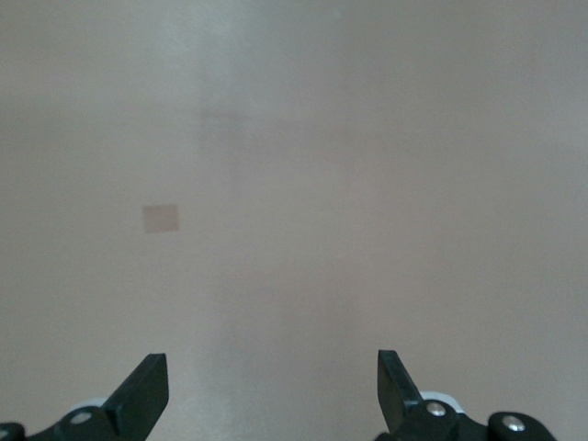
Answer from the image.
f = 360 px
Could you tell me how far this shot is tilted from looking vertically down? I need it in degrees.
8
